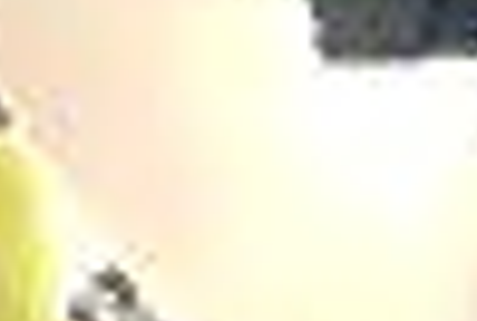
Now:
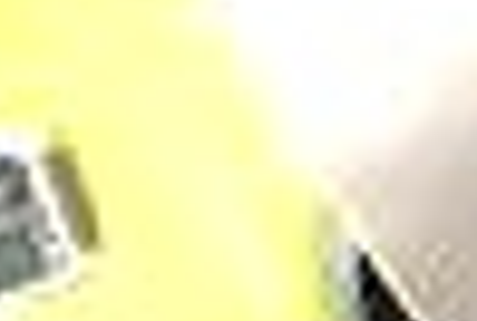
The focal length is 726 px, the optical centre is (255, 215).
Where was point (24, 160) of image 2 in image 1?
[123, 269]
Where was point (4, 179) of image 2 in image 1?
[113, 288]
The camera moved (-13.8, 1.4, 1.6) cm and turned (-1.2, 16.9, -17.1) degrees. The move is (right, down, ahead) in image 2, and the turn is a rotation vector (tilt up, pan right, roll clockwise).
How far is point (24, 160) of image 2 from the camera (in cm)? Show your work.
Match in image 1: (123, 269)
Lens distortion: too large to triangulate
Depth ≈ 63.2 cm
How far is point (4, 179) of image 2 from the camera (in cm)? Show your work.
Match in image 1: (113, 288)
Lens distortion: too large to triangulate
Depth ≈ 64.7 cm
